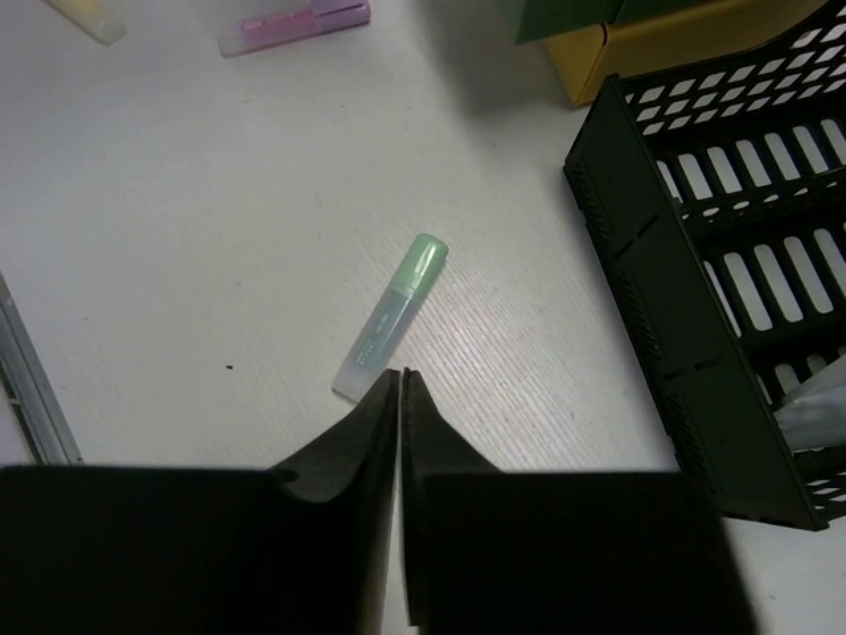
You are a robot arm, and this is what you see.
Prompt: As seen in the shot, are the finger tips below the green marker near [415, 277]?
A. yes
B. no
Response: A

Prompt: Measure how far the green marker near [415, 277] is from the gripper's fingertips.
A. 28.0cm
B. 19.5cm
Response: B

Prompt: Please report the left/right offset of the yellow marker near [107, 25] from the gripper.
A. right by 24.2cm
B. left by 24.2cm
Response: B

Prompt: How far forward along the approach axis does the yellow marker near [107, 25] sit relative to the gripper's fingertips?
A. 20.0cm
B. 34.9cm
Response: B

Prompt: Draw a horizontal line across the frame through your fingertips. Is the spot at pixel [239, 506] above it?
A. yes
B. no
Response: B

